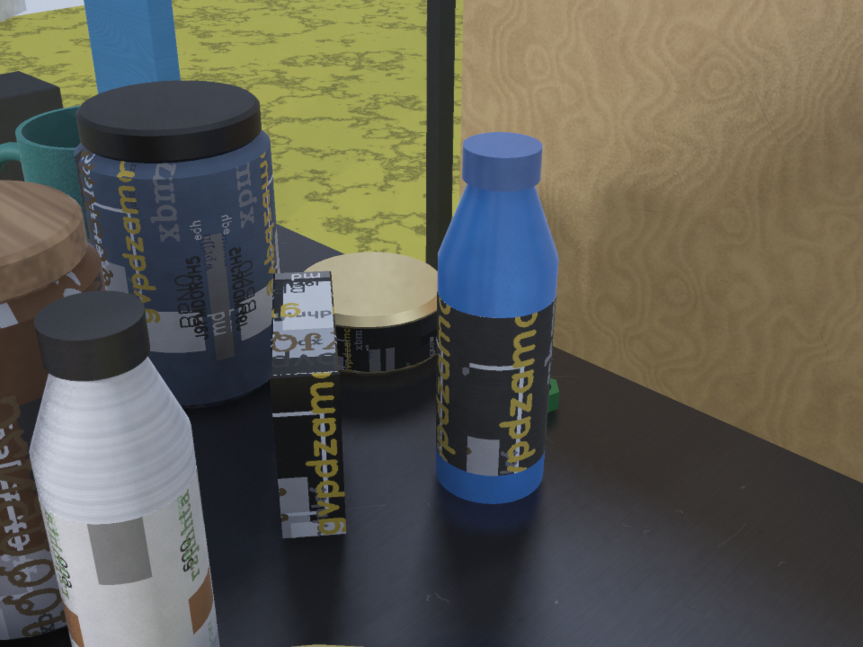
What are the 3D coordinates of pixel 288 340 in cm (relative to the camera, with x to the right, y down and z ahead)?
(-5.6, 0.7, 39.9)

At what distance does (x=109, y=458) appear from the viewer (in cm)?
28.7

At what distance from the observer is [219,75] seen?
3885 mm

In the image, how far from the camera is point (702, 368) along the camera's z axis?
29.85 inches

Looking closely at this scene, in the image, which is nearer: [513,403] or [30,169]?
[513,403]

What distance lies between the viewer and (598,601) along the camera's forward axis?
15.05 inches

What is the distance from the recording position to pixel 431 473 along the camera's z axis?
451 mm

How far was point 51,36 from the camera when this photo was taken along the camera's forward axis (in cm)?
443.5

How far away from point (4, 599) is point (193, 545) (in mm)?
81

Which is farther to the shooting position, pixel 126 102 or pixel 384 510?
pixel 126 102

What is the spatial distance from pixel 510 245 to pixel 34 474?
7.21 inches

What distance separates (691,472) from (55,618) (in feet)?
0.884

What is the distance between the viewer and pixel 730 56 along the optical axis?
0.657 metres

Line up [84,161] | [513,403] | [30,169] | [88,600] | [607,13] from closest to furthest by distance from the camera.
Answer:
[88,600] → [513,403] → [84,161] → [30,169] → [607,13]

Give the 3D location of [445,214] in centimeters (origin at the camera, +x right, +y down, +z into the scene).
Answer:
(2.8, -22.0, 204.0)

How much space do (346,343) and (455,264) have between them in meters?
0.136

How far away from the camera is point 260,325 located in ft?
1.607
